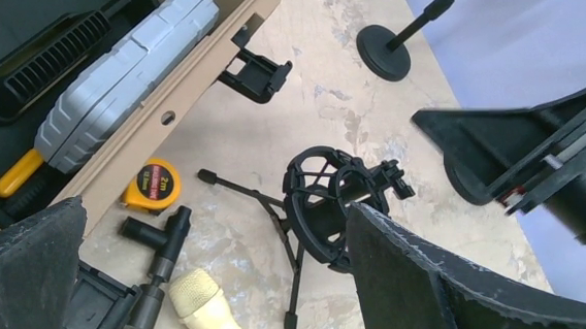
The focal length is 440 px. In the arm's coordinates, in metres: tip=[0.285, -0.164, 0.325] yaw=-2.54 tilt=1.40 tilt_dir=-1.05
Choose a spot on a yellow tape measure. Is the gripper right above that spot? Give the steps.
Yellow tape measure: pixel (152, 191)
Going straight down, the gripper lands at: (116, 299)
Offset right in the picture ≈ 0.045 m
Offset up in the picture ≈ 0.132 m
Picture right, in the arm's axes = (cos(yaw), sin(yaw)) = (cos(-2.54), sin(-2.54)) = (-0.824, -0.566)
Picture up, in the arm's axes = (-sin(yaw), cos(yaw)) = (0.566, -0.824)
Move = offset right · picture right + offset up · picture up = 0.045 · (-0.824, -0.566) + 0.132 · (0.566, -0.824) = (0.038, -0.134) m
New position = tip + move = (0.285, -0.164) + (0.038, -0.134) = (0.323, -0.298) m
Length of the move = √(0.038² + (-0.134)²) = 0.139 m
Lined up (within 0.02 m)? 0.139 ≥ 0.02, so no
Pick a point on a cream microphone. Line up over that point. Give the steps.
Cream microphone: pixel (201, 304)
Going straight down, the gripper lands at: (116, 299)
Offset right in the picture ≈ 0.096 m
Offset up in the picture ≈ 0.021 m
Picture right, in the arm's axes = (cos(yaw), sin(yaw)) = (cos(-2.54), sin(-2.54)) = (-0.824, -0.566)
Picture up, in the arm's axes = (-sin(yaw), cos(yaw)) = (0.566, -0.824)
Move = offset right · picture right + offset up · picture up = 0.096 · (-0.824, -0.566) + 0.021 · (0.566, -0.824) = (-0.067, -0.072) m
New position = tip + move = (0.285, -0.164) + (-0.067, -0.072) = (0.218, -0.236) m
Length of the move = √((-0.067)² + (-0.072)²) = 0.098 m
Lined up before moving (within 0.02 m)? 0.098 ≥ 0.02, so no
